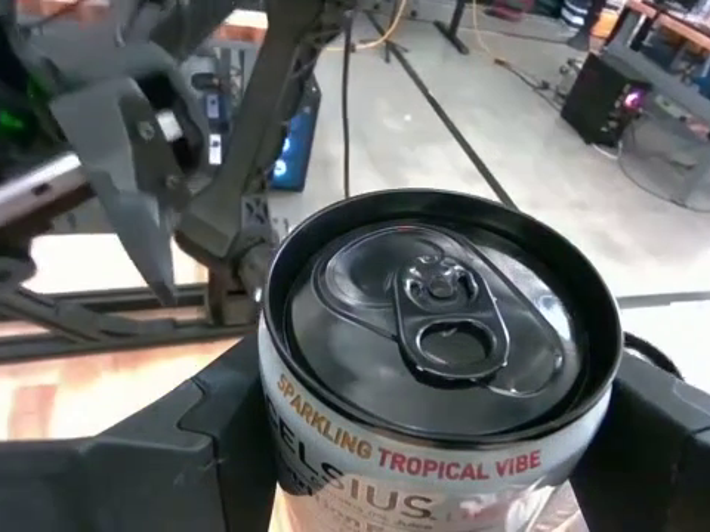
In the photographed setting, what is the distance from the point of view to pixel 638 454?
6.9cm

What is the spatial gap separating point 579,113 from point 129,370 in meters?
3.338

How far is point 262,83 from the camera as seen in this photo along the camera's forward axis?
16.41 inches

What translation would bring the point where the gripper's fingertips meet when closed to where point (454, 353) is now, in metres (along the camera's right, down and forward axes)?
(-0.003, -0.005, -0.042)

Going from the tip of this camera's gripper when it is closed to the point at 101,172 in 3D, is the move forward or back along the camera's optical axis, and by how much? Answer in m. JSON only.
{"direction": "forward", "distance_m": 0.050}

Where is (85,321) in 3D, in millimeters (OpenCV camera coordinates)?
(-264, 54, 486)

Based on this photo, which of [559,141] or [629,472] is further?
[559,141]

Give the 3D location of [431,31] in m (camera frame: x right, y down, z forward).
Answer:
(0.667, -2.039, 4.106)

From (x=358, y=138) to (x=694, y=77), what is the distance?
224.9 centimetres

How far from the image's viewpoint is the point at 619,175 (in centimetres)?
280.8

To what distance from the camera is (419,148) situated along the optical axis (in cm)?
258.8

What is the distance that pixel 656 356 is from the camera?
0.224 m

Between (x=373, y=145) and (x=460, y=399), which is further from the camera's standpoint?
(x=373, y=145)

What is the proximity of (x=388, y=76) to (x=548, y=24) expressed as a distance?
247.4 centimetres

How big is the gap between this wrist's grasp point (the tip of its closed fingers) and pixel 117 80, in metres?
0.140

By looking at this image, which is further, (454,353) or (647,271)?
(647,271)

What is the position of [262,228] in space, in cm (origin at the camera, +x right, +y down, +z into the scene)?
(-8.8, -3.6, 46.7)

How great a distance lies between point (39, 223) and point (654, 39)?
3908 mm

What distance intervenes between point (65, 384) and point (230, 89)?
5.895 feet

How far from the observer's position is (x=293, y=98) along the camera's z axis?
1.401 ft

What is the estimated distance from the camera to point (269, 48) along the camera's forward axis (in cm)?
40.6

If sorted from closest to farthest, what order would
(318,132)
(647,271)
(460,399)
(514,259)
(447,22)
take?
1. (460,399)
2. (514,259)
3. (647,271)
4. (318,132)
5. (447,22)

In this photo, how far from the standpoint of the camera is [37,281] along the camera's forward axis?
561 millimetres

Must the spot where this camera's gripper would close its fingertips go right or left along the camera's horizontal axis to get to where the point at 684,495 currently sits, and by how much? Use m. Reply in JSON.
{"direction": "right", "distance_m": 0.026}

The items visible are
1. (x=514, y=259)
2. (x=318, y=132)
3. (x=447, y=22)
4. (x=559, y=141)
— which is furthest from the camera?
(x=447, y=22)

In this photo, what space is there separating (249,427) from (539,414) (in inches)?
1.72

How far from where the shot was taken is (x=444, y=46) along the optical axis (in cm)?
388.9
